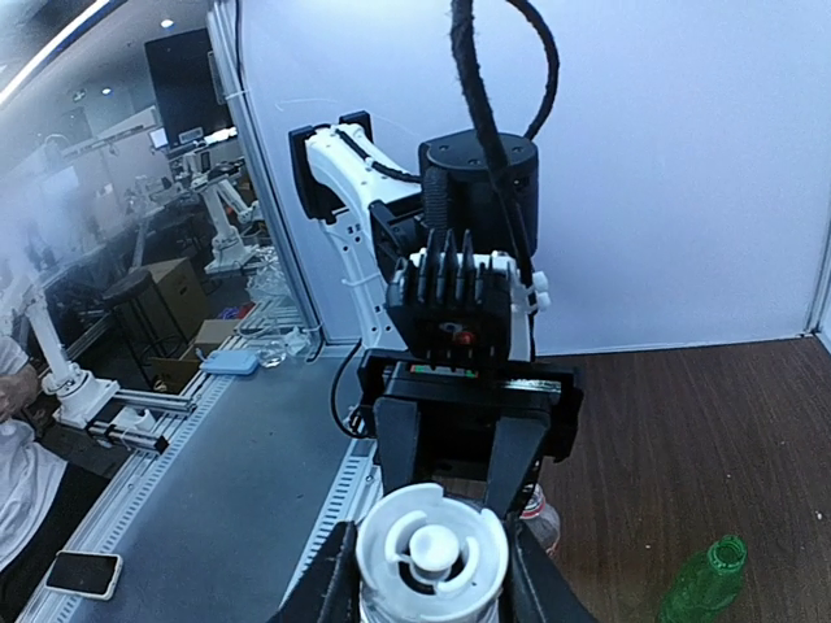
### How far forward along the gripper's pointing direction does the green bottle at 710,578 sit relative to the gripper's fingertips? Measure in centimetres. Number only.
8.3

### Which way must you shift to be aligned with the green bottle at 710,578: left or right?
right

